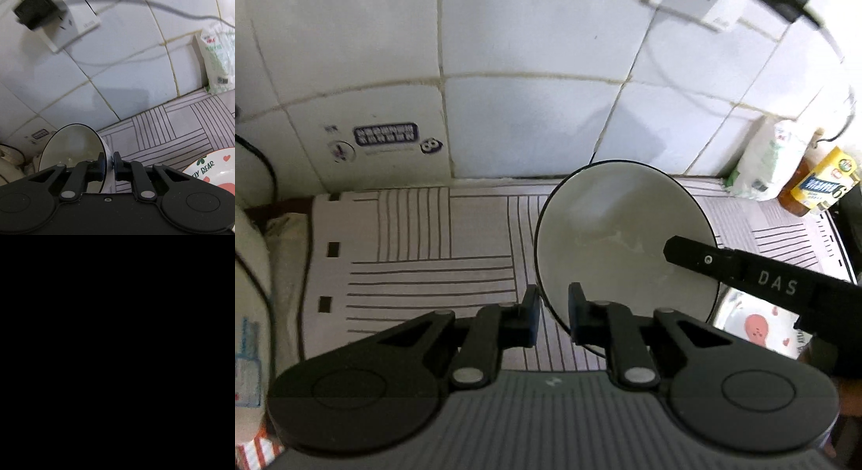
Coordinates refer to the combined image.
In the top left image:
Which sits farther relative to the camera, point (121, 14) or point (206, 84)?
point (206, 84)

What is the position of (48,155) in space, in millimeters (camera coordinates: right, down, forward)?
(-102, 56, 176)

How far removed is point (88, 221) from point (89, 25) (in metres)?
0.230

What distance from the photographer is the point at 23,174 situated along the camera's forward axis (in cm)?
34.5

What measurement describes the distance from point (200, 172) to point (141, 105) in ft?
0.655

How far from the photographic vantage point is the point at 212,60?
181 millimetres

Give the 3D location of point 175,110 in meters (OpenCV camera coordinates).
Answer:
(0.123, -0.015, 0.265)

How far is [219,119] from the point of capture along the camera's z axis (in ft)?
0.670

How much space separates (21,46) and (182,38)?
11.41 inches

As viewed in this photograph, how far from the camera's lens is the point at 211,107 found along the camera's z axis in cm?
22.7

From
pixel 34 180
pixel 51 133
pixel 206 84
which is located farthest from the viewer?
pixel 51 133

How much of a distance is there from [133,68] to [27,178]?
239 mm

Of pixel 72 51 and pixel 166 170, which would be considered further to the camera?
pixel 72 51

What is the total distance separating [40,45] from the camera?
0.178 m

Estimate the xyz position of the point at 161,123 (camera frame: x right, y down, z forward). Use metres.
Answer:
(0.089, 0.011, 0.265)

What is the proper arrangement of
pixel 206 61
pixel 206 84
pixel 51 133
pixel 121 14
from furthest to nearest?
pixel 51 133 → pixel 206 84 → pixel 206 61 → pixel 121 14

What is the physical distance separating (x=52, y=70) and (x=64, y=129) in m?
0.121

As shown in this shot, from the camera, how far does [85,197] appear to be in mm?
53

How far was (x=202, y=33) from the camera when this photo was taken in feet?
0.548

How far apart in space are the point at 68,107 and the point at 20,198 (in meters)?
0.265

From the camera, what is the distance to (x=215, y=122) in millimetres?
205

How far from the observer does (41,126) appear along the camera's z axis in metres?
0.322

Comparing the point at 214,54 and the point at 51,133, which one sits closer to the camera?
the point at 214,54
